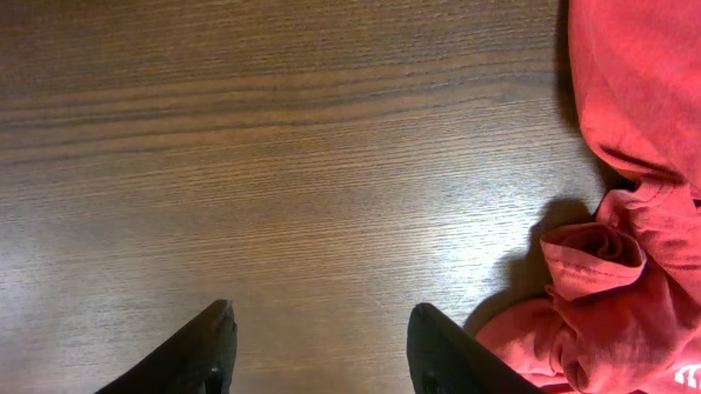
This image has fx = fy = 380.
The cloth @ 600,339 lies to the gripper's right.
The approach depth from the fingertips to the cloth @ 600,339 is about 8.5 cm.
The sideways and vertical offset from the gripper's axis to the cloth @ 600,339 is 15.6 cm to the right and 9.8 cm down.
